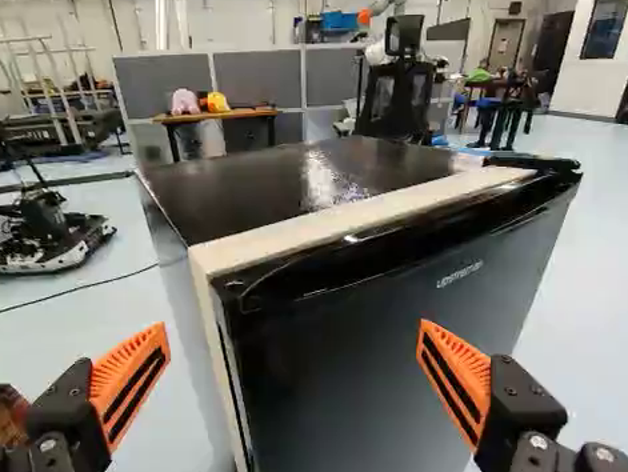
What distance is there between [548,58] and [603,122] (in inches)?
63.00

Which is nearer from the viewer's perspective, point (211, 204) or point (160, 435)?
point (211, 204)

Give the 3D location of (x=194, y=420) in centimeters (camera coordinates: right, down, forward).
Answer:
(-37.0, 57.0, 91.7)

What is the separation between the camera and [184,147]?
9.889 ft

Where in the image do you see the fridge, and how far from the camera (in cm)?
(384, 394), 32.8 cm

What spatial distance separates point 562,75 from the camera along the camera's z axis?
647.4cm

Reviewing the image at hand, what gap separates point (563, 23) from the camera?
6341 millimetres

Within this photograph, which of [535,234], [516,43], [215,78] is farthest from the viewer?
[516,43]

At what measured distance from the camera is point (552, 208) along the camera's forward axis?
1.323ft

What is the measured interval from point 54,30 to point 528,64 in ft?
28.75

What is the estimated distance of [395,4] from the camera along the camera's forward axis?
3351mm

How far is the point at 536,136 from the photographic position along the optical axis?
16.888 ft

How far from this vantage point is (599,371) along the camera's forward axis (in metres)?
1.12

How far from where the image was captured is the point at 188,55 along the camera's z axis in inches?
104.99

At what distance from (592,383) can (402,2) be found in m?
3.50

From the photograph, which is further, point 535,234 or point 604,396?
point 604,396

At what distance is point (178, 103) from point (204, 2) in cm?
434.8

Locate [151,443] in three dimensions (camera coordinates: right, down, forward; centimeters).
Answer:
(-47.3, 60.3, 84.9)
